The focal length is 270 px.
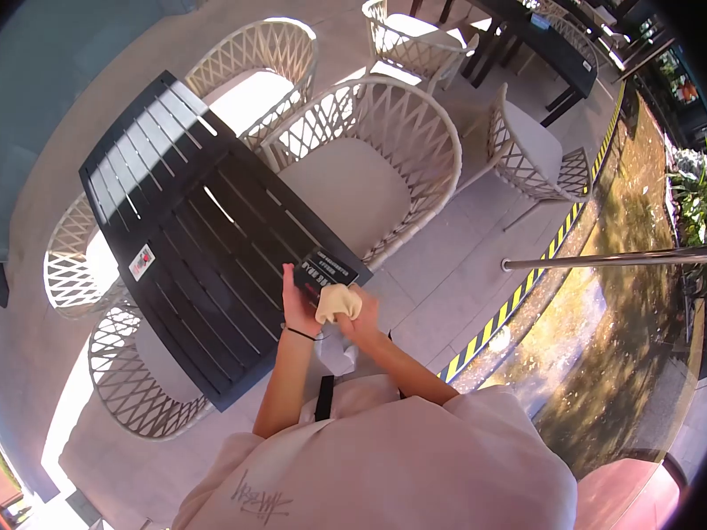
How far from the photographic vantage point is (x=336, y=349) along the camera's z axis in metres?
1.314

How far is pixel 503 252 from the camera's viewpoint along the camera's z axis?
1533 mm

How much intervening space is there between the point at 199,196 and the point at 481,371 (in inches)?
72.25

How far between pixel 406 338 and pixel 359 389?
0.994 metres

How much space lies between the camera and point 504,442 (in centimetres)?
20.9

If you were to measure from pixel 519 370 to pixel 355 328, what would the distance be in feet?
5.853

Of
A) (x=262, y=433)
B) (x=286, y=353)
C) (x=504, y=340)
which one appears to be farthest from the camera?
(x=504, y=340)

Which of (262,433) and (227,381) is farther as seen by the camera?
(227,381)

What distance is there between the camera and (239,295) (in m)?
0.722

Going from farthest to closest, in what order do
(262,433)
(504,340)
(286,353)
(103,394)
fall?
(504,340), (103,394), (286,353), (262,433)

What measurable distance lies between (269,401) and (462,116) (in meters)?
1.923

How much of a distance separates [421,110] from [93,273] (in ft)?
5.548

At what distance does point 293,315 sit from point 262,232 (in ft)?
1.206

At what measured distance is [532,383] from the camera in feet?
5.100

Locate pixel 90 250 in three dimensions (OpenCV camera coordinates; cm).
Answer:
(-143.1, -9.7, 95.2)

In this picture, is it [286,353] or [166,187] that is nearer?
[286,353]

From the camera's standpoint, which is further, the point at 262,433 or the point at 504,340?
the point at 504,340

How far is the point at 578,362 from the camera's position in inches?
114.84

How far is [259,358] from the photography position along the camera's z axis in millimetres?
720

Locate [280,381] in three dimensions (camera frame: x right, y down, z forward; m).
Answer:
(-0.124, 0.201, 0.423)

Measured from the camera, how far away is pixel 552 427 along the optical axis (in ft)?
5.417

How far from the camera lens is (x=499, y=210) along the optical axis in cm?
154.9

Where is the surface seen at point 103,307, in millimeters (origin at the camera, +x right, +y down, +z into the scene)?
(-1043, 171, 761)
